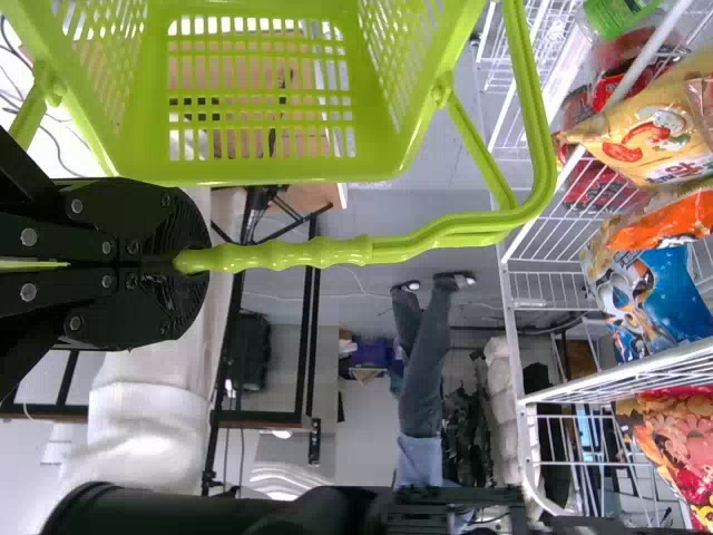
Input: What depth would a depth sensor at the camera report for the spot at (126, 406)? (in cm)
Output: About 108.1 centimetres
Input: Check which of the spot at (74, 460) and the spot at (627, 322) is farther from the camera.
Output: The spot at (74, 460)
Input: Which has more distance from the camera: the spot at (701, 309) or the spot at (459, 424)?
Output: The spot at (459, 424)
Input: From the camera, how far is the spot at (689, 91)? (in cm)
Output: About 36.5 centimetres
